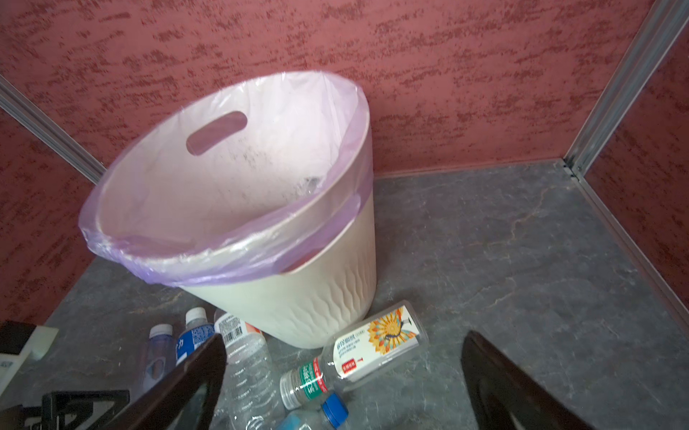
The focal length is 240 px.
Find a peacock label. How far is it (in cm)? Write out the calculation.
Position in the image: (364, 348)
Edge pixels: (334, 366), (414, 321)
Span in the image = √((414 − 334)² + (366 − 321)²) = 92 px
Physical span ≈ 11.7 cm
Depth = focal length × physical span / span in the image = 240 × 11.7 / 92 = 30.5 cm
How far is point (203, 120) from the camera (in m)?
0.324
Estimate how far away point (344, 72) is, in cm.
44.2
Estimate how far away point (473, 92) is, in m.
0.454
